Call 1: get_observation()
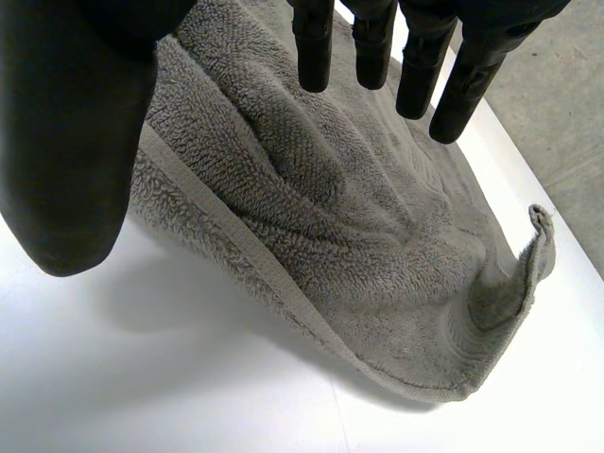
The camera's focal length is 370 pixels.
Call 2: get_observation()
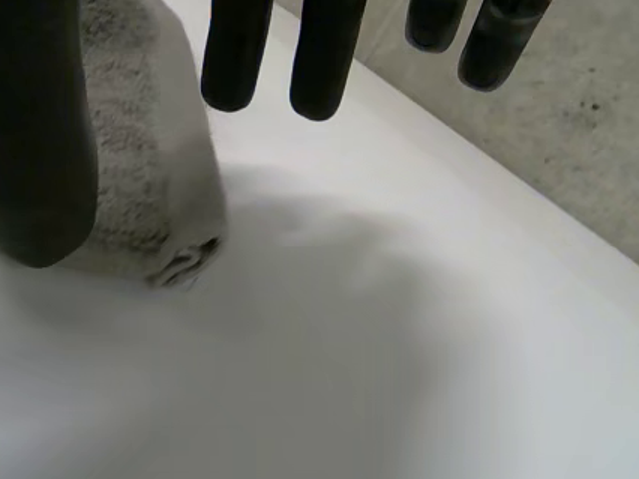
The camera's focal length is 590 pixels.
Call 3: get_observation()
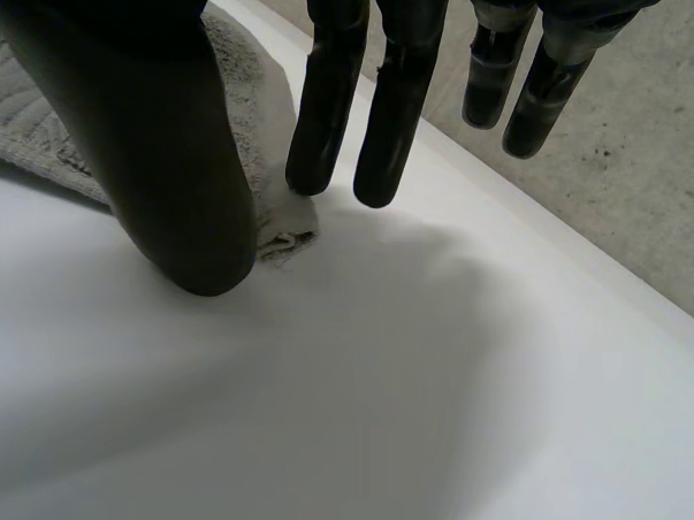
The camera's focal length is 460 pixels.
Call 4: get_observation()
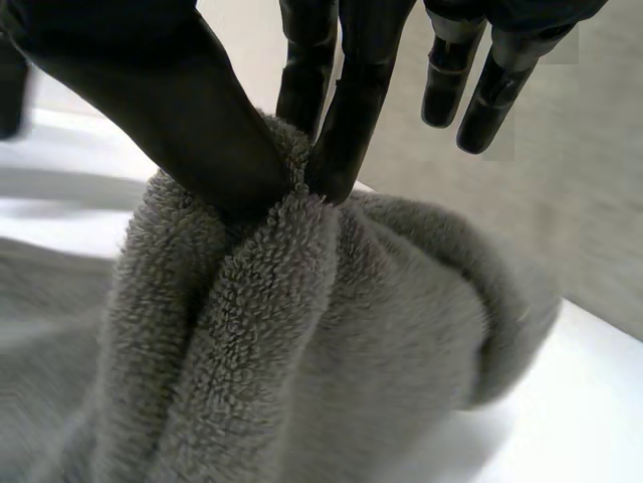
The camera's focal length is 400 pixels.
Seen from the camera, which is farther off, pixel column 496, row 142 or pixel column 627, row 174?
pixel column 496, row 142
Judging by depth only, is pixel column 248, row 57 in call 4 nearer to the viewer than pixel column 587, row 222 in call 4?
no
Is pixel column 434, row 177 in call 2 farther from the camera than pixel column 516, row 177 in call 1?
no
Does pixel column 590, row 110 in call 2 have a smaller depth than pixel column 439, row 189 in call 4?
yes
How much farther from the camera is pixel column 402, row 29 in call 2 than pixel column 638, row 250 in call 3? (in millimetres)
140 millimetres
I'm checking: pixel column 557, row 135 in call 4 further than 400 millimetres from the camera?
yes
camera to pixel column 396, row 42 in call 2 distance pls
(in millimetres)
582 millimetres
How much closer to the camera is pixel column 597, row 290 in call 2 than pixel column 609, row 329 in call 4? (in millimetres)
212 millimetres
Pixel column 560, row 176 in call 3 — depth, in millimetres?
485 millimetres
